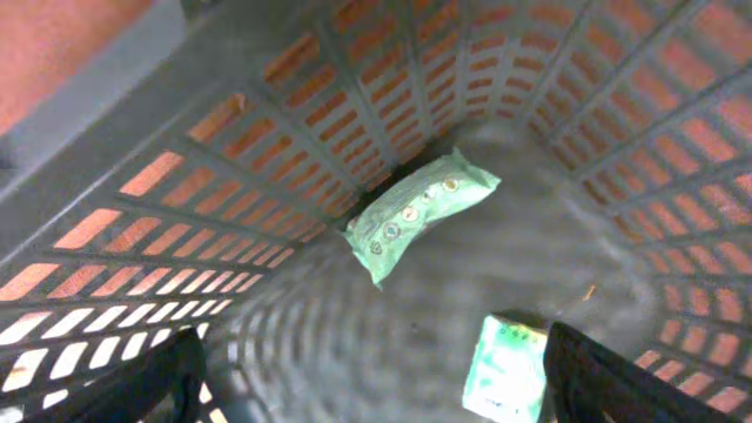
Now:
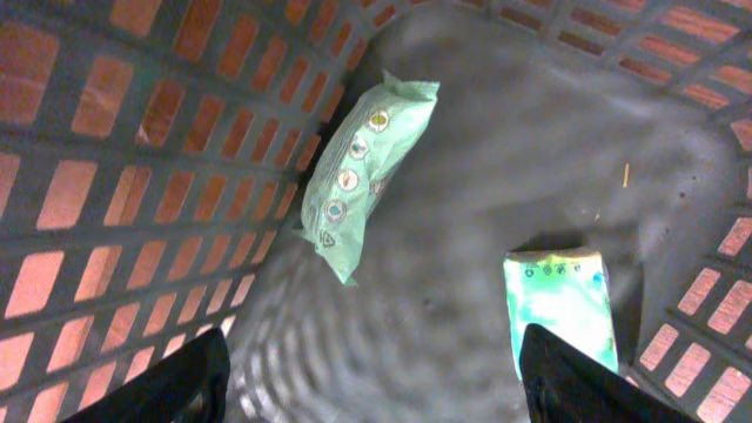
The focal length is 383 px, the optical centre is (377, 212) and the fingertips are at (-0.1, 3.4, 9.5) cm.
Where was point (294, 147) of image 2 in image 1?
[376, 172]
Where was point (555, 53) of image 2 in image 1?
[576, 191]
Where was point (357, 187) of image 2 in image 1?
[414, 221]
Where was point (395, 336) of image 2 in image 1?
[379, 341]
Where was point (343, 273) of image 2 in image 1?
[377, 276]
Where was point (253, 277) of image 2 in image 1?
[292, 252]
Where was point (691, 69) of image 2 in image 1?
[654, 242]
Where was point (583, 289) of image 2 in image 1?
[533, 357]
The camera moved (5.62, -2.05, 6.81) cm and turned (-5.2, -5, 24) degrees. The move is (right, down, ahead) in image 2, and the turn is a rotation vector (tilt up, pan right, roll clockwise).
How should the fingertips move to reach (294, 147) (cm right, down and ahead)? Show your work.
Same point in image 1: (376, 172)
Lens distortion: small
Corrected for the turn = (376, 172) rotated by (5.2, 5, -24) degrees = (385, 134)
Parallax in x = 385 − 294 = 91 px
Pixels from centre = 385 − 377 = 8 px
Depth = (focal length × move right − pixels from centre × move ahead) ÷ parallax = (383 × 5.62 − 8 × 6.81) ÷ 91 = (2152.46 − 54.48) ÷ 91 = 2097.98 ÷ 91 = 23.1 cm
Right of the camera = (x − centre x) × depth ÷ focal length = (294 − 377) × 23.1 ÷ 383 = -5.0 cm
Down from the camera = (y − centre y) × depth ÷ focal length = (147 − 212) × 23.1 ÷ 383 = -3.9 cm
Offset = (right, down, depth) − fingertips = (-5.0, -3.9, 23.1) − (-0.1, 3.4, 9.5) = (-4.9, -7.3, 13.6) cm
Would closing now pinch that exact spot? no
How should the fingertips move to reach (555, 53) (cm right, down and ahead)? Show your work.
Same point in image 1: (576, 191)
Lens distortion: small
Corrected for the turn = (576, 191) rotated by (5.2, 5, -24) degrees = (588, 63)
Parallax in x = 588 − 555 = 33 px
Pixels from centre = 588 − 377 = 211 px
Depth = (focal length × move right − pixels from centre × move ahead) ÷ parallax = (383 × 5.62 − 211 × 6.81) ÷ 33 = (2152.46 − 1436.91) ÷ 33 = 715.55 ÷ 33 = 21.7 cm
Right of the camera = (x − centre x) × depth ÷ focal length = (555 − 377) × 21.7 ÷ 383 = 10.1 cm
Down from the camera = (y − centre y) × depth ÷ focal length = (53 − 212) × 21.7 ÷ 383 = -9.0 cm
Offset = (right, down, depth) − fingertips = (10.1, -9.0, 21.7) − (-0.1, 3.4, 9.5) = (10.2, -12.4, 12.2) cm
Would closing now pinch that exact spot? no
